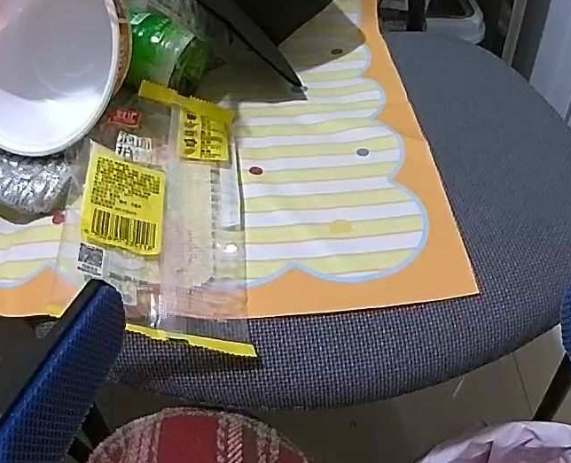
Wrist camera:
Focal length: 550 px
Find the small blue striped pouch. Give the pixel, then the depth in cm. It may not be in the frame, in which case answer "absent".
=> absent
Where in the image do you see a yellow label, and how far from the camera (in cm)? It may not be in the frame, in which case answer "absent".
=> (x=151, y=222), 32 cm
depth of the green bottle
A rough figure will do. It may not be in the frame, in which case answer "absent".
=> 40 cm.
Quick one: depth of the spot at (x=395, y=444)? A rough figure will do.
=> 70 cm.
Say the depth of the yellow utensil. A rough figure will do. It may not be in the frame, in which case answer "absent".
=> absent
